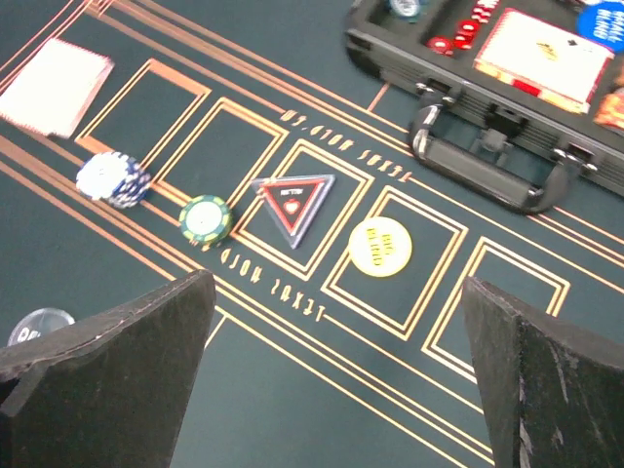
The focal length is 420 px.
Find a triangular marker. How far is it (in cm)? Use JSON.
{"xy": [292, 195], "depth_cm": 35.4}
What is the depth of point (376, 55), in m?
0.365
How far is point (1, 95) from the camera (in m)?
0.390
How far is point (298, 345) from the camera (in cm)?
32.3
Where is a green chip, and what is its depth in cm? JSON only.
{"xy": [206, 218], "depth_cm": 33.8}
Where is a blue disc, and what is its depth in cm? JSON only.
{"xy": [607, 19], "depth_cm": 34.7}
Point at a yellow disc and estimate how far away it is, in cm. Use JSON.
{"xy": [381, 239], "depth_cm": 34.5}
